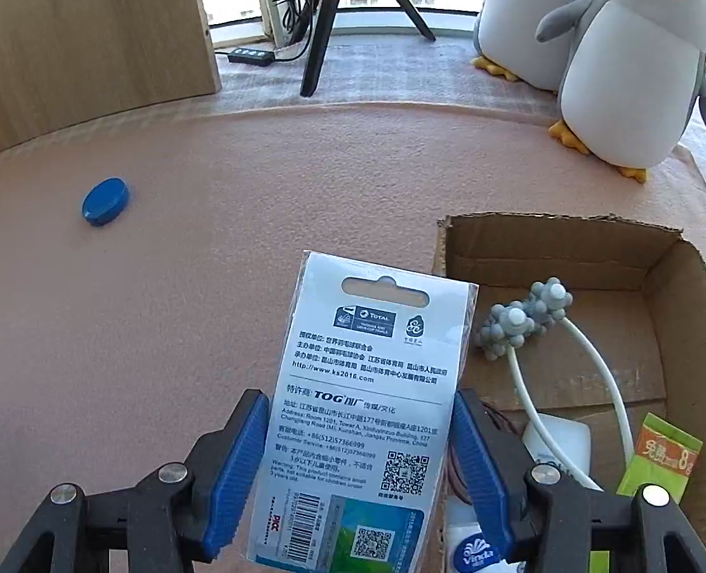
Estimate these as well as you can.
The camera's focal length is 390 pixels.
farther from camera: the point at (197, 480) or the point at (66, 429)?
point at (66, 429)
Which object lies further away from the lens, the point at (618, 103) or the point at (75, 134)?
point at (75, 134)
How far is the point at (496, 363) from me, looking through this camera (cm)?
21.1
